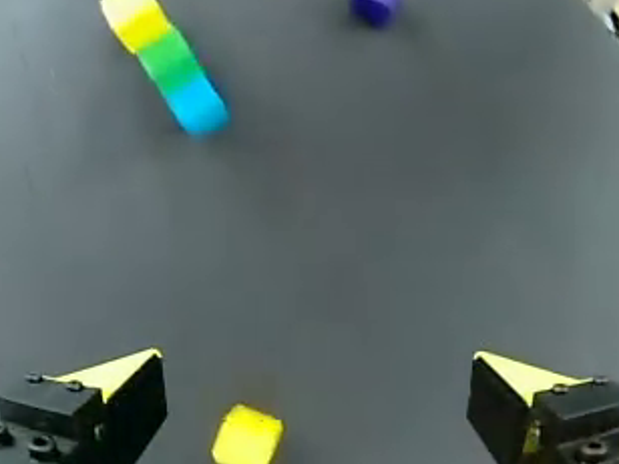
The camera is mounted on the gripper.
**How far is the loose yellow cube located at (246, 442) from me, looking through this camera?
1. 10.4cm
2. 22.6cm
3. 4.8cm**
2. 22.6cm

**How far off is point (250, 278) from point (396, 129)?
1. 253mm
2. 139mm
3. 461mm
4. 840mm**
2. 139mm

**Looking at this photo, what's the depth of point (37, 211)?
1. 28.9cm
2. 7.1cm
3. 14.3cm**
1. 28.9cm

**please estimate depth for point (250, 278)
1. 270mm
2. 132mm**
1. 270mm

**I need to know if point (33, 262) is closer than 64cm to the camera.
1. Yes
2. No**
1. Yes

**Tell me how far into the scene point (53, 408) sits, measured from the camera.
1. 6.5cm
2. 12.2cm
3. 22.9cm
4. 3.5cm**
1. 6.5cm

